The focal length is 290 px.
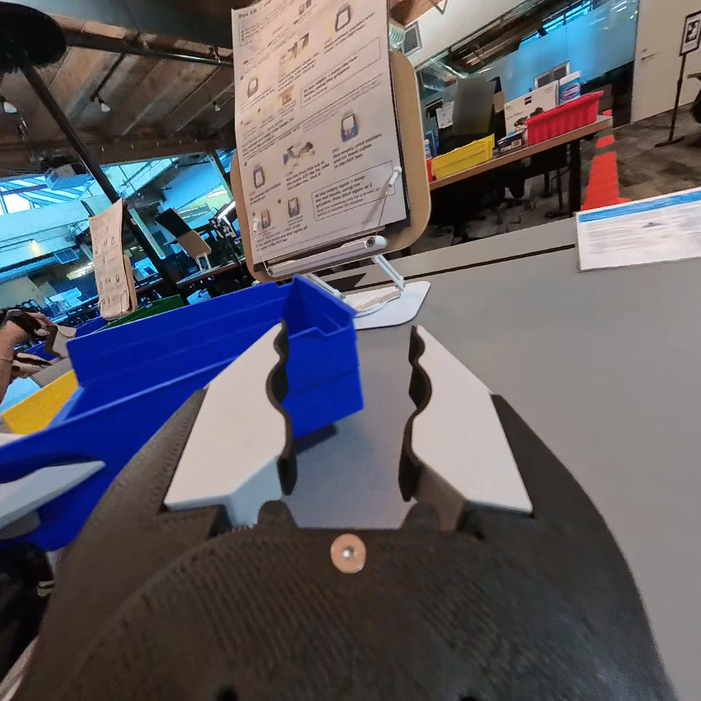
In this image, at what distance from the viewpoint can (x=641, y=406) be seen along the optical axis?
0.223 meters

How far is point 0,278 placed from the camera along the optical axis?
4738 mm

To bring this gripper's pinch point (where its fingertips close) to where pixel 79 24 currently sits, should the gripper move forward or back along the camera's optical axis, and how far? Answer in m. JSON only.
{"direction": "forward", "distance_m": 2.926}

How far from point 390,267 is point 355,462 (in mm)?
336

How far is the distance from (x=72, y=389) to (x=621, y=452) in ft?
2.672

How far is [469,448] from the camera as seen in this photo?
0.239 ft

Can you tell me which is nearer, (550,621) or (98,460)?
(550,621)

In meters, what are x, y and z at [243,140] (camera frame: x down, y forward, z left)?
(-0.354, 0.496, 0.180)

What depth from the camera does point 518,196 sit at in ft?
11.214

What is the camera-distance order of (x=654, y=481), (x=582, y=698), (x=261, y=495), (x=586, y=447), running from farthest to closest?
(x=586, y=447)
(x=654, y=481)
(x=261, y=495)
(x=582, y=698)

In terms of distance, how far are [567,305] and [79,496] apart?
0.502 metres

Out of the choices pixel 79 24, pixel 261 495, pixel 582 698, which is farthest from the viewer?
pixel 79 24

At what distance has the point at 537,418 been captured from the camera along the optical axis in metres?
0.246

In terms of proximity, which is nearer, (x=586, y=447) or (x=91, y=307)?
(x=586, y=447)

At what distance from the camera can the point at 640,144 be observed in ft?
12.626

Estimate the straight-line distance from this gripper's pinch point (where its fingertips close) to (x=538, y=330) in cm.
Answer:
28.7

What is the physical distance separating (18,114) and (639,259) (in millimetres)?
7169

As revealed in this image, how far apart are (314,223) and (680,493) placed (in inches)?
18.02

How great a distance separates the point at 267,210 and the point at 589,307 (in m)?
0.475

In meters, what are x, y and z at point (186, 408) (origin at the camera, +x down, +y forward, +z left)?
(0.017, 0.084, 0.047)

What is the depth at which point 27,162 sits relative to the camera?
15.799 ft

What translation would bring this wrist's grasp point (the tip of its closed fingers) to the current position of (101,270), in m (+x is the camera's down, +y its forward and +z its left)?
(-0.333, 1.128, 1.085)

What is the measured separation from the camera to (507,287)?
45.4 cm

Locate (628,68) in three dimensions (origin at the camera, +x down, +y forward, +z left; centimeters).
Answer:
(-463.4, 482.6, -456.2)

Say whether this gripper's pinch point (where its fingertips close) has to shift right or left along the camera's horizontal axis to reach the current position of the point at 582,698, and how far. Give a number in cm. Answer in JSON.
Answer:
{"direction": "right", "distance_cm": 2.9}

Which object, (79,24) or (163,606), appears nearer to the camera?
(163,606)

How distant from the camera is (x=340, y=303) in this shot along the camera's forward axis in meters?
0.257
